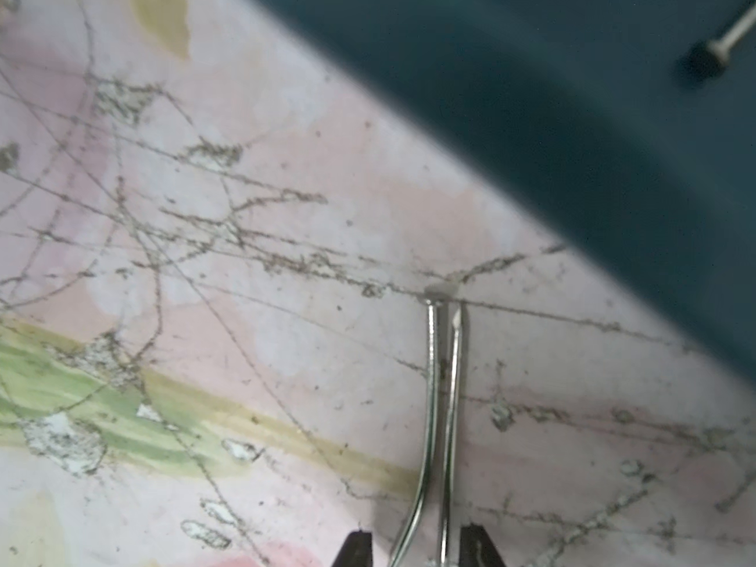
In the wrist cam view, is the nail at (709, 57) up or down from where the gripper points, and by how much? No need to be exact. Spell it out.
up: ninety-six millimetres
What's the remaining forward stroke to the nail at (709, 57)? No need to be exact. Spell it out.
seventeen millimetres
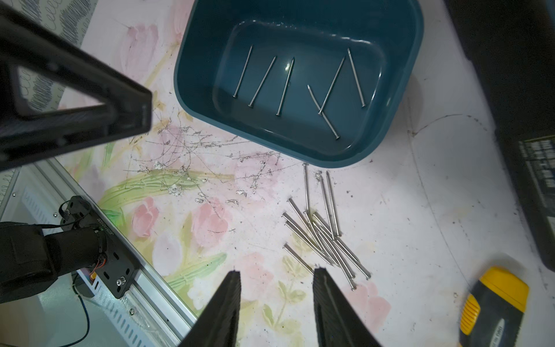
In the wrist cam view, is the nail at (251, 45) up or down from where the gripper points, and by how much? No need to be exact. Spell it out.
up: one hundred twelve millimetres
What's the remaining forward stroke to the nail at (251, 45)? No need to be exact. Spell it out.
two hundred fifty-six millimetres
